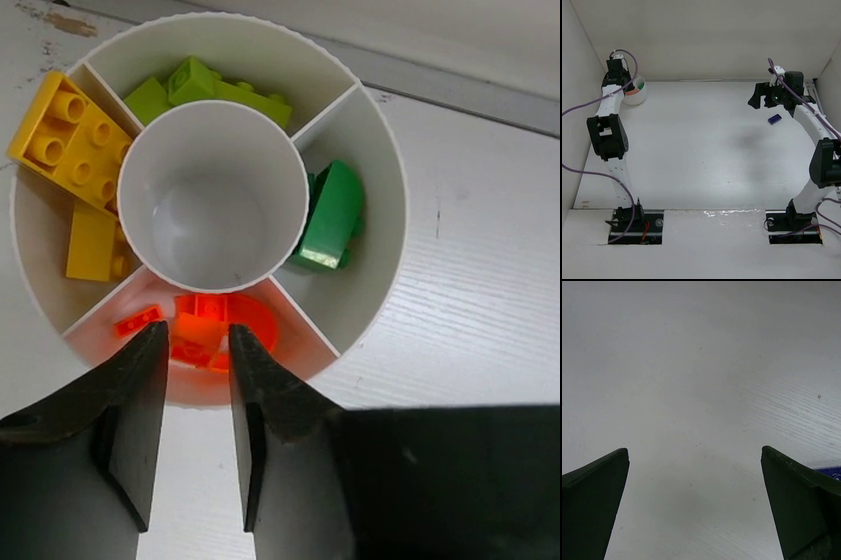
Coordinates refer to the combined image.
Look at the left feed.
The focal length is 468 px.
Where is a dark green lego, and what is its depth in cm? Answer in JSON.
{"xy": [332, 214], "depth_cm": 21.0}
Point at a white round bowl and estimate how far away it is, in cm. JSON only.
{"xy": [389, 143], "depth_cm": 17.6}
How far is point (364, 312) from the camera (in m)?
0.179
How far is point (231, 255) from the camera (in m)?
0.244
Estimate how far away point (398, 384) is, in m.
0.268
